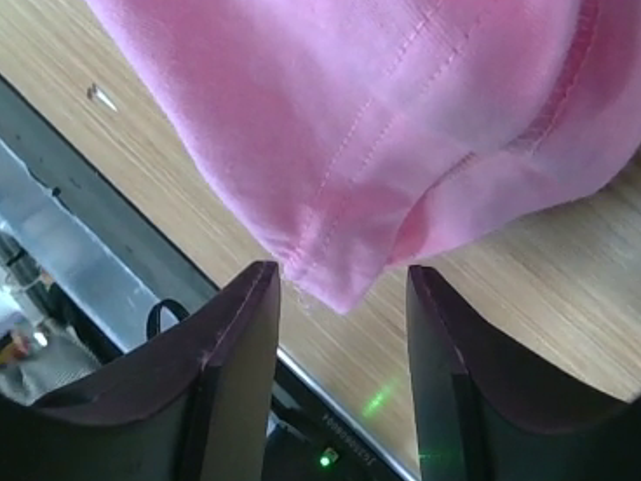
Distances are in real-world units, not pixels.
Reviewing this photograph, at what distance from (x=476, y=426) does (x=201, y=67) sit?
0.088 meters

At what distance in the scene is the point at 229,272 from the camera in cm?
32.6

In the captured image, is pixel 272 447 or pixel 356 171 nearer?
pixel 356 171

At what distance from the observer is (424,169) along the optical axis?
13.6 centimetres

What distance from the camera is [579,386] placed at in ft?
0.264

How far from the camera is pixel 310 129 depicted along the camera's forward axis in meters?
0.140

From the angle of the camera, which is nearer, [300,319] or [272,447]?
[300,319]

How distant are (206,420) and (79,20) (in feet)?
0.683

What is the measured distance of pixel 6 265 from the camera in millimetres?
1070

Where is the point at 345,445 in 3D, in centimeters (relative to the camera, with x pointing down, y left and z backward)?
(10.3, -1.3, -35.2)

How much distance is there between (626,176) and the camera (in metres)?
0.113

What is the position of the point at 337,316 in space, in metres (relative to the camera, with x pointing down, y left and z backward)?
(0.028, -0.006, -0.260)

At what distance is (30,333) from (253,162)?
1.163 metres

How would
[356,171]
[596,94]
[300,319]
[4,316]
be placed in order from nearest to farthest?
[596,94] < [356,171] < [300,319] < [4,316]

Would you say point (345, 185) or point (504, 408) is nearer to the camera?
point (504, 408)

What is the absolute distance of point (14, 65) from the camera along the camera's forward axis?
351 mm

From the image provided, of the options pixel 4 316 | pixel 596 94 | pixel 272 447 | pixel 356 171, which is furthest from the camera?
pixel 4 316

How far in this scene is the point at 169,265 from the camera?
1.286 ft

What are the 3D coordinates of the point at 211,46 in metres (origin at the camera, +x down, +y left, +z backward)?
(-0.036, 0.020, -0.126)

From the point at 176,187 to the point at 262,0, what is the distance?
0.186 m

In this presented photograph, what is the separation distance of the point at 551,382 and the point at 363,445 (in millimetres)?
283

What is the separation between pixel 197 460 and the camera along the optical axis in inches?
2.92

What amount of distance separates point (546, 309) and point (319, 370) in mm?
185
